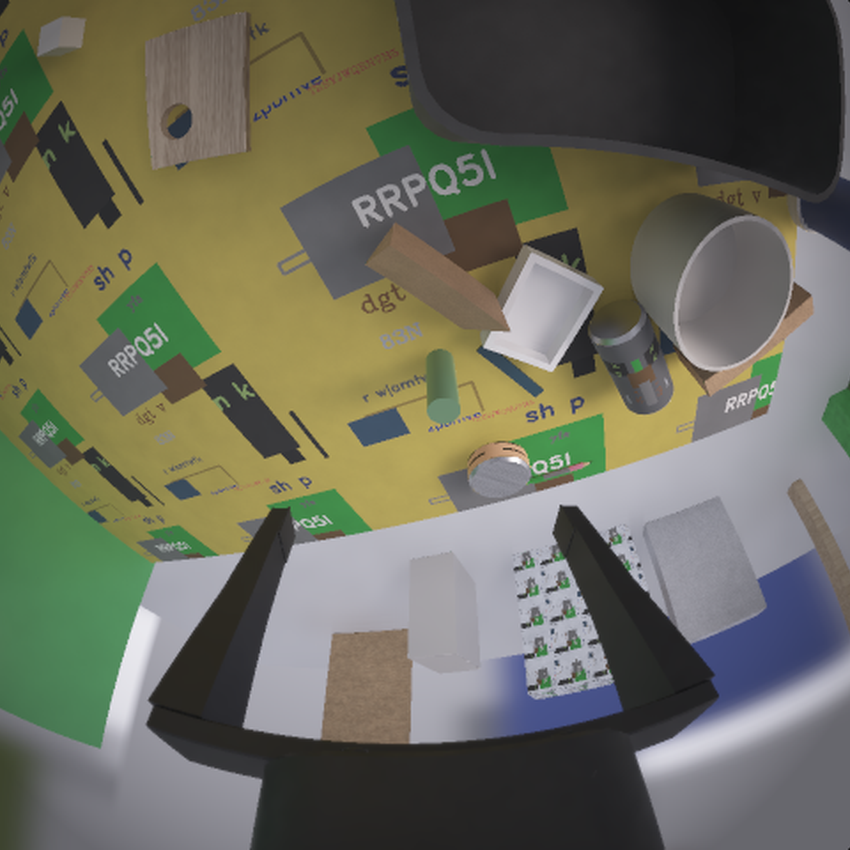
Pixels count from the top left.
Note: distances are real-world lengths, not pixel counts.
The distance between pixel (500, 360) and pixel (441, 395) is 0.10 m.
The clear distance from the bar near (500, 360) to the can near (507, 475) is 0.08 m.
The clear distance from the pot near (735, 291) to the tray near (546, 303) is 0.04 m.
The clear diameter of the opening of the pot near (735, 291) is 0.15 m.
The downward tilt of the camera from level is 48°.
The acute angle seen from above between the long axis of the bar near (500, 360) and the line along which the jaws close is 37°.
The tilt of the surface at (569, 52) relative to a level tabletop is 0°.
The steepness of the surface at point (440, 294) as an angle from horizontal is 57°.
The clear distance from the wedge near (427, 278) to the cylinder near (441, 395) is 0.03 m.
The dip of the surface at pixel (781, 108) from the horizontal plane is 90°.
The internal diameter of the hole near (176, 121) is 0.04 m.
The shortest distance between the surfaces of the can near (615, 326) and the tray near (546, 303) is 0.01 m.
